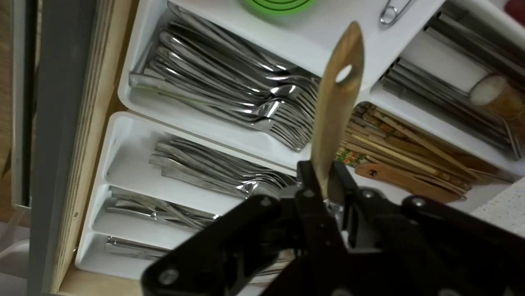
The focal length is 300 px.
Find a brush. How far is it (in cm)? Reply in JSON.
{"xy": [338, 98], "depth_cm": 14.4}
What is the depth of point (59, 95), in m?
0.273
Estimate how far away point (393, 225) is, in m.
0.098
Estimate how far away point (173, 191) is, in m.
0.427
